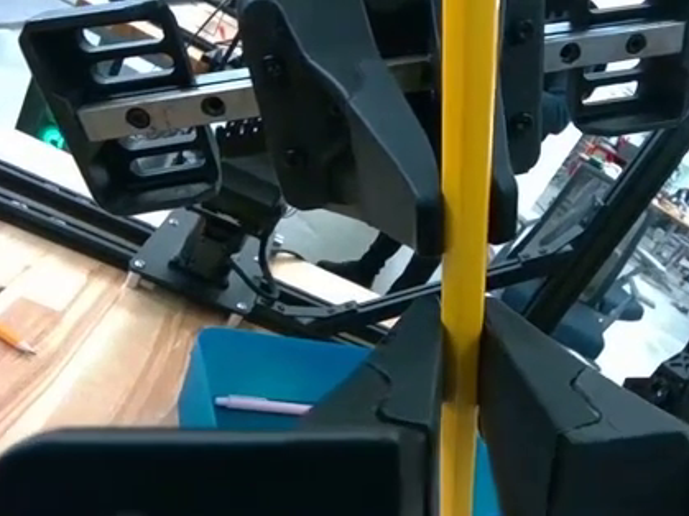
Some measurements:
Gripper-view vertical move to the pencil near [4, 336] = down
camera range to the pencil near [4, 336] (centimeters) = 40.2
left/right shift for the pencil near [4, 336] (centimeters; use signs: + is right) = -32.7
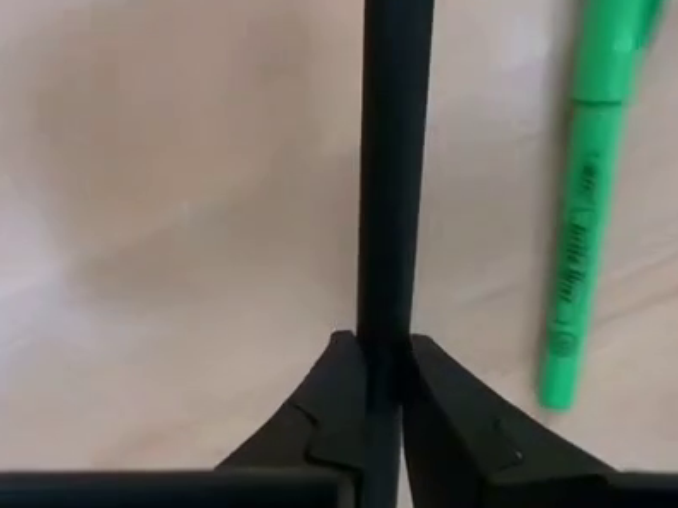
Gripper-view vertical move to the green pen = up
camera range to the green pen (centimeters) = 10.5
left/right shift for the green pen (centimeters; positive means right) = 4.5
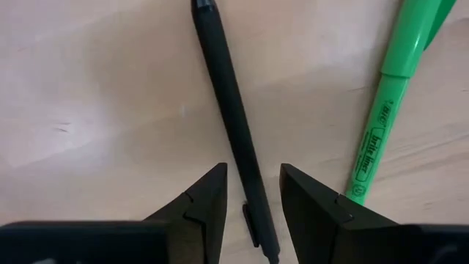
Gripper-view vertical move to the black pen near [206, 15] = up
camera range to the black pen near [206, 15] (centimeters) = 8.6
left/right shift for the black pen near [206, 15] (centimeters; count right as positive) = -2.1
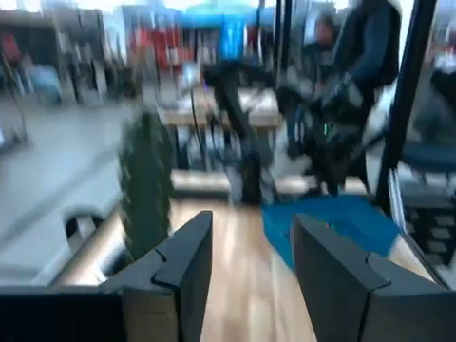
camera range to the cactus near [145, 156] (centimeters) = 34.5
left/right shift for the cactus (centimeters; use signs: + is right) = -10.4
